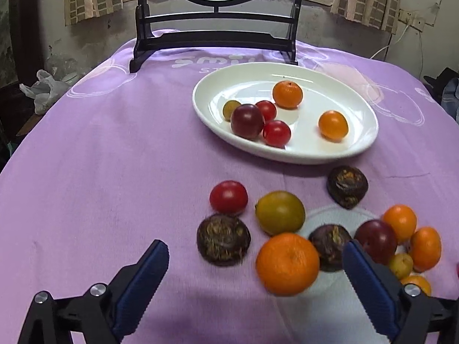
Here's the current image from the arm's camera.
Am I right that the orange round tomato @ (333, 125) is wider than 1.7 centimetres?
yes
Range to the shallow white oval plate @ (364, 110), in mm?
around 308 millimetres
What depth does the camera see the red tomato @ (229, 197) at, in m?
around 0.190 metres
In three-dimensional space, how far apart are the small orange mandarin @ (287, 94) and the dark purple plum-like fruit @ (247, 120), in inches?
around 4.0 inches
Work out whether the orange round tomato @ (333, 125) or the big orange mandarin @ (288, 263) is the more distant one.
the orange round tomato
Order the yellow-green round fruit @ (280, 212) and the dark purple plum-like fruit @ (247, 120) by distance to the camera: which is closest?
the yellow-green round fruit
